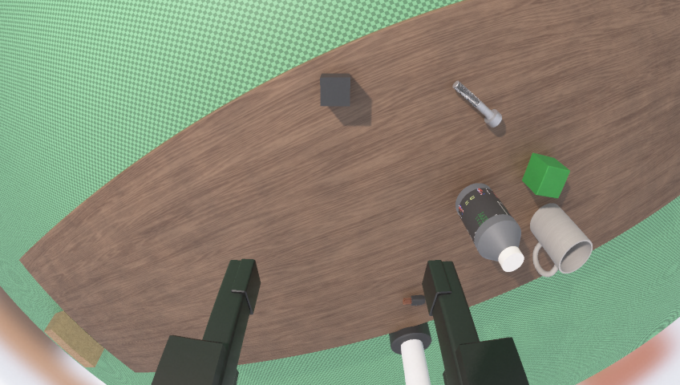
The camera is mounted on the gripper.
The forward distance from the fingertips along the gripper's axis to the mug is nineteen centimetres.
The TCP must translate sideways to align with the plug, by thirteen centimetres right.
The gap from the gripper tips to the bolt is around thirty-two centimetres.
Projected onto the approach axis, the distance from the fingertips to the bottle comes to eighteen centimetres.
To be level with the cube at x=545, y=176, the gripper must still advance twenty-three centimetres.
The left-right offset of the mug with respect to the end effector is thirty-three centimetres right.
